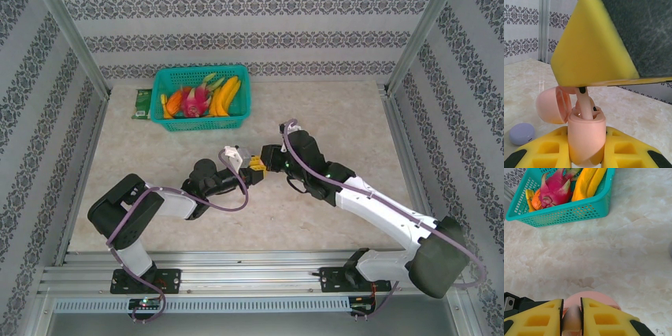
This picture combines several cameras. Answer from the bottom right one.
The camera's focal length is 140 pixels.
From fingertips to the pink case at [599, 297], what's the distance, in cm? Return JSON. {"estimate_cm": 2.4}
